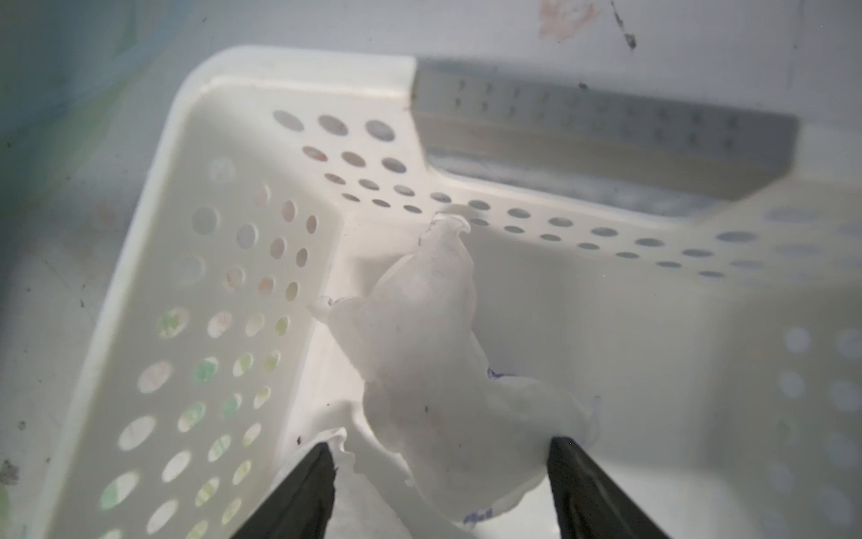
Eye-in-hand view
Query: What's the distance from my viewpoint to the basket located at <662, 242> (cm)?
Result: 10.7
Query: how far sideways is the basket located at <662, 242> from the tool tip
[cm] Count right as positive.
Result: 8.0
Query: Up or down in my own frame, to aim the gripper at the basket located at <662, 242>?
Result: up
